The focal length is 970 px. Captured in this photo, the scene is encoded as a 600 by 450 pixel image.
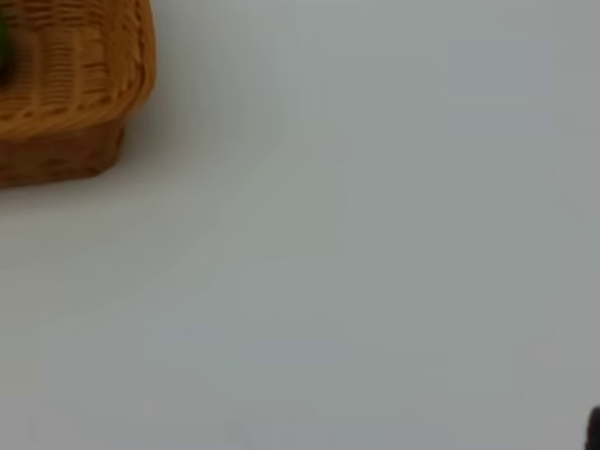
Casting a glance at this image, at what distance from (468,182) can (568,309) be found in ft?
0.306

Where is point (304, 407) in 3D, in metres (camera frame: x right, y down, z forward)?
(0.002, 0.081, 0.429)

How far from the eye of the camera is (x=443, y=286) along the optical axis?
474 millimetres

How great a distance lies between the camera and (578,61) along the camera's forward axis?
0.590 metres

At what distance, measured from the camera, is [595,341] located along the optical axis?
0.448 m

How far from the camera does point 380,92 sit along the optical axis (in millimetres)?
578

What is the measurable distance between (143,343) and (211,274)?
5.2 centimetres

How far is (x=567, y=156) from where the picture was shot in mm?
534

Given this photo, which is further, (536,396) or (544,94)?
(544,94)

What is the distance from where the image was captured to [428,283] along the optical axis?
0.475 metres

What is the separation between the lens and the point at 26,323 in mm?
467

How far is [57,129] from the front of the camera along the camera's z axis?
0.472 m

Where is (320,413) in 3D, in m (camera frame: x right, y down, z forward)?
(0.009, 0.083, 0.426)

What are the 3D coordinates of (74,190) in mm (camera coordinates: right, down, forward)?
(-124, -19, 529)

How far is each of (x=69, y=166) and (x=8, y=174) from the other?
0.109ft

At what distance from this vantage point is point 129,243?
500mm

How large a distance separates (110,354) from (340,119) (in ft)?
0.652

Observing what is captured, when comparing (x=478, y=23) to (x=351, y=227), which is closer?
(x=351, y=227)

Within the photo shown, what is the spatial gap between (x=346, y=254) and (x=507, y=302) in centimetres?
8.1

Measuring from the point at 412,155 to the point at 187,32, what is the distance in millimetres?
184
